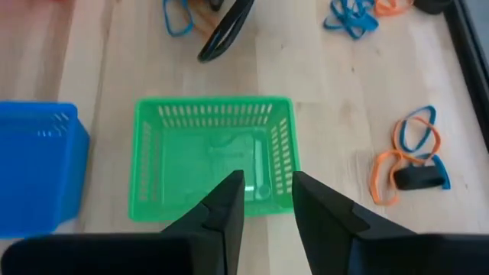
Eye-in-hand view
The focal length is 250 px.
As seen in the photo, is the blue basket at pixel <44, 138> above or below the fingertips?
Above.
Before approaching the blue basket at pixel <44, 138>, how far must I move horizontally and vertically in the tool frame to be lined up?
0.226 m to the left, 0.036 m down.
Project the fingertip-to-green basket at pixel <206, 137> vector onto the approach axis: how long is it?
0.171 m.
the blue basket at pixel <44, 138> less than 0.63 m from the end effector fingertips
Yes.
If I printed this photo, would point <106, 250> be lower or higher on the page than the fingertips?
Lower.
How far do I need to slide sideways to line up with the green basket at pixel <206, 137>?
0.055 m to the left.
